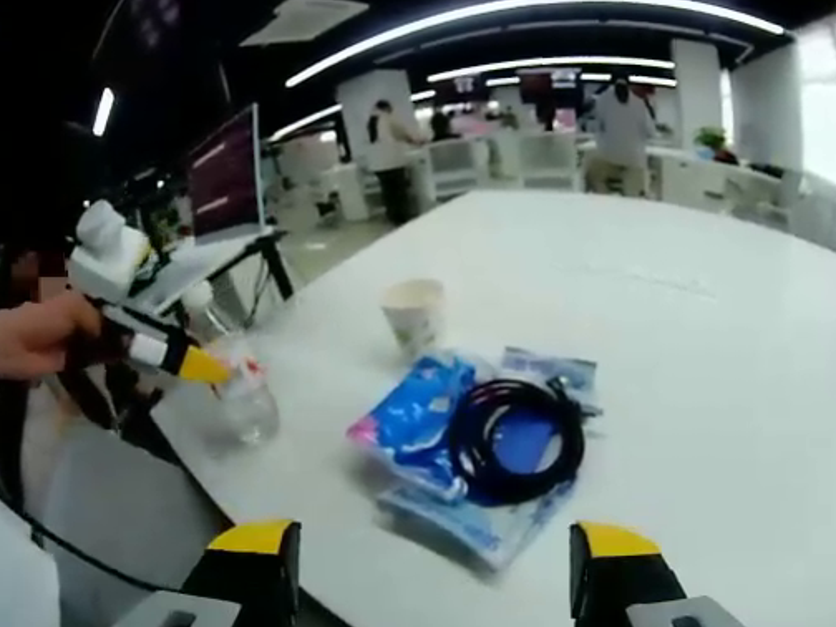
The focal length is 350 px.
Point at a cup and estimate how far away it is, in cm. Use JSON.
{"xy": [412, 315], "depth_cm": 35.5}
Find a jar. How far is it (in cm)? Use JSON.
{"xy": [246, 402], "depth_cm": 30.7}
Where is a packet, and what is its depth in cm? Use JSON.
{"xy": [418, 417], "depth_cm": 30.6}
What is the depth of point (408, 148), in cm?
286.5
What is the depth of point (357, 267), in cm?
70.7
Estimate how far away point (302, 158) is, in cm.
412.2
